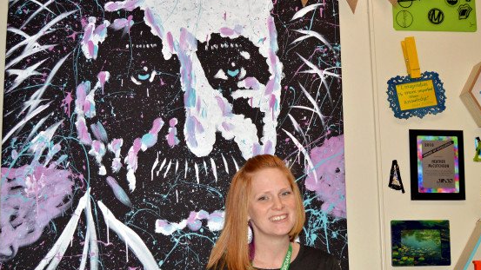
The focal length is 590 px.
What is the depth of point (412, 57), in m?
2.559
